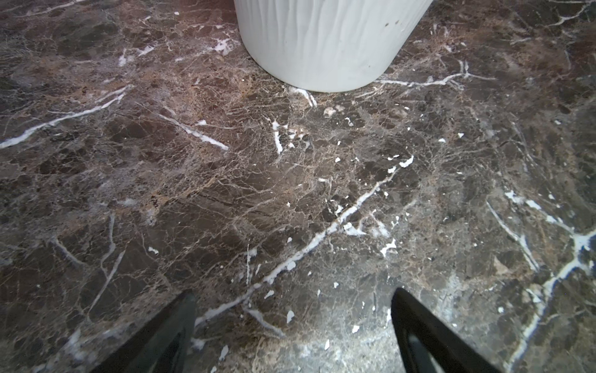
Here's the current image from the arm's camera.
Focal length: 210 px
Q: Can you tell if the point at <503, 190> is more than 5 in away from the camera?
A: Yes.
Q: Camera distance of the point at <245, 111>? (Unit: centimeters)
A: 23.8
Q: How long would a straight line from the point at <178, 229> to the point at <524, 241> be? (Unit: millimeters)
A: 340
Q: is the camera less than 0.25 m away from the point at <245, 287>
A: Yes.
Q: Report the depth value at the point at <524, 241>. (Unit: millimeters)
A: 213
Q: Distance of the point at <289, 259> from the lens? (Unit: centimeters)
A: 18.7
